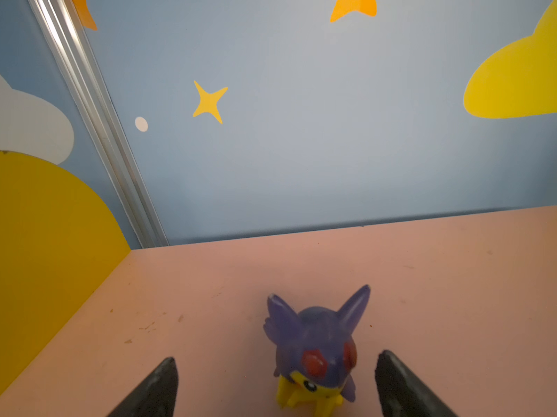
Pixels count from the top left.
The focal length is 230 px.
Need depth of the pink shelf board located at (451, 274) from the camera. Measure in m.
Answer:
0.193 metres.
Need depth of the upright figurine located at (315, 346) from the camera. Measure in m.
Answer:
0.091 metres.
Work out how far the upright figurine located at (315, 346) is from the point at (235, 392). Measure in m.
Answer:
0.077 metres.
